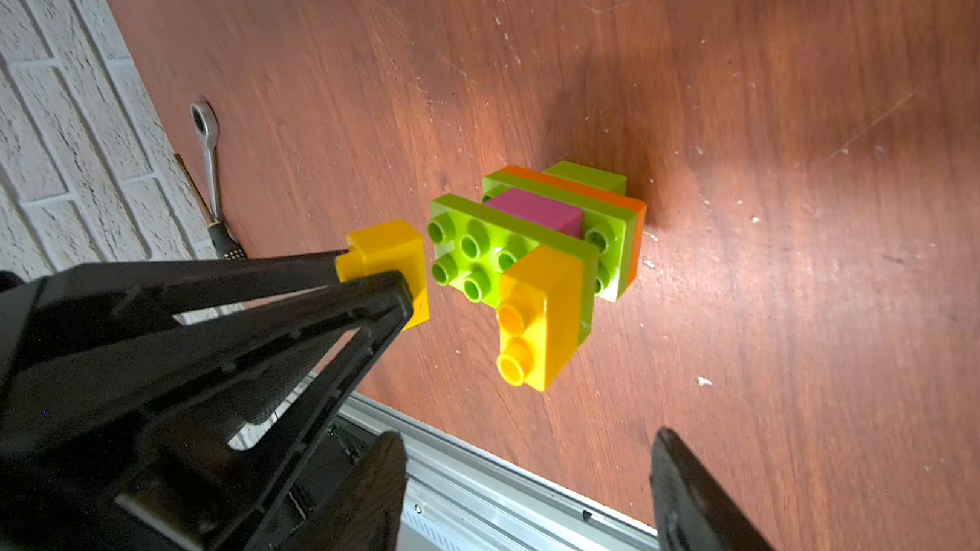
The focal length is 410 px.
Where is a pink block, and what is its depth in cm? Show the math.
Location: (523, 204)
Edge pixels: (498, 195), (582, 224)
Size in pixels = sqrt((582 - 498)^2 + (224 - 195)^2) = 89 px
Actual size: about 3.2 cm
Distance from the camera = focal length * actual size / size in pixels = 410 * 3.2 / 89 = 14.7 cm
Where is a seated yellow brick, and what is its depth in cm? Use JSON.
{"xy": [539, 305], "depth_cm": 10.2}
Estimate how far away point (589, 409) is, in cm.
23.2
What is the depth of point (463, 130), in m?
0.216
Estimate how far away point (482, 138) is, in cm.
20.9
